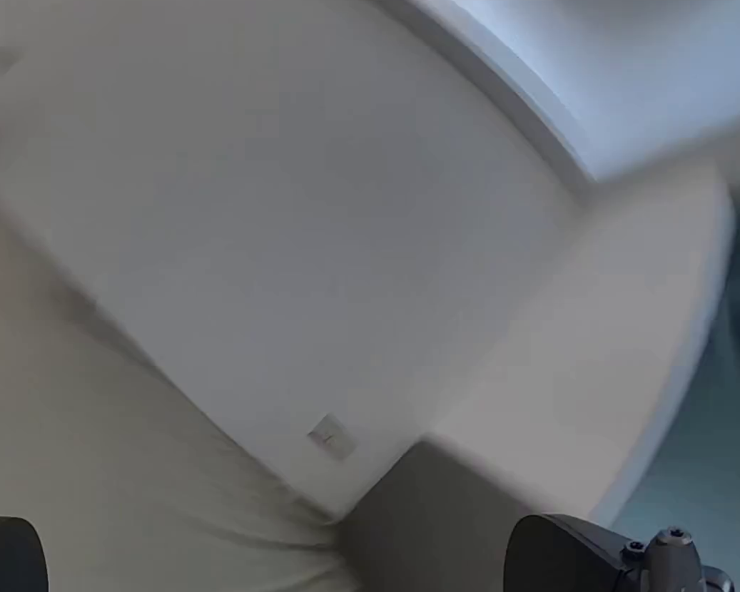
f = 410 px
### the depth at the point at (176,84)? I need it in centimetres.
133.5

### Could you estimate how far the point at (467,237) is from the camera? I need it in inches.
65.6

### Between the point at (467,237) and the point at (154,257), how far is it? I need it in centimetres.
122.2

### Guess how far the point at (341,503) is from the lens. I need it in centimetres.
142.2

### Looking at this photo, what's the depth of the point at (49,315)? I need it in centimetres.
74.7

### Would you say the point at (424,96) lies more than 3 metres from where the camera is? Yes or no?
No.

